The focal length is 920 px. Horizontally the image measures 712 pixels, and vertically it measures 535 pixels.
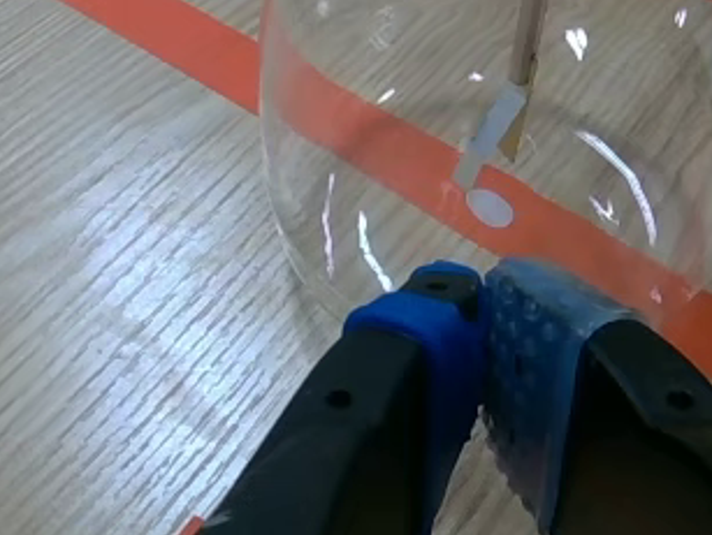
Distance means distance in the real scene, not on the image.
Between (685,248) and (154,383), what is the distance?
0.12m

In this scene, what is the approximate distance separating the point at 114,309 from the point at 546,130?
107mm

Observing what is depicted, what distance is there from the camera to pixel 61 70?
227 mm

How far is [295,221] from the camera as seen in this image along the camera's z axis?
0.648 ft

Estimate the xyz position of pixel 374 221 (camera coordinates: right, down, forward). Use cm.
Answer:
(0.4, -1.0, 19.9)

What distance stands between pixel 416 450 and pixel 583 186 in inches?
4.62

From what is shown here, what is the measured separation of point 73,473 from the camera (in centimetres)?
17.0

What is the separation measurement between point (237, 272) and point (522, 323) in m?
0.09

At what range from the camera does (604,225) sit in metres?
0.20

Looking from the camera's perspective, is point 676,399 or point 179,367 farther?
point 179,367

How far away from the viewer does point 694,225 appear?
203mm

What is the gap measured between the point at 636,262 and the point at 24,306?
129 mm

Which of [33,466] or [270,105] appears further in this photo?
[270,105]

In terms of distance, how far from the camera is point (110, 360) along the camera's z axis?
18.3 cm

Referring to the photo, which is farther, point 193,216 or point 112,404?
point 193,216

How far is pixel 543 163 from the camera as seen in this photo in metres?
0.21

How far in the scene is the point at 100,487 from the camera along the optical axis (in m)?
0.17

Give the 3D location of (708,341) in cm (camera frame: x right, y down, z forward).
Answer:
(7.4, 1.6, 18.6)

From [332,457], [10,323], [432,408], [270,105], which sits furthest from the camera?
[270,105]

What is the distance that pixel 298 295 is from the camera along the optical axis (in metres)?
0.19

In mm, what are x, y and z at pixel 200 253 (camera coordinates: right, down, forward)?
(-33, -3, 198)

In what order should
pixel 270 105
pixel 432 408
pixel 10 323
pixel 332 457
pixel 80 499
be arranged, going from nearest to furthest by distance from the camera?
pixel 332 457 < pixel 432 408 < pixel 80 499 < pixel 10 323 < pixel 270 105

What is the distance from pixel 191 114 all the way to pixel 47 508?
98 mm
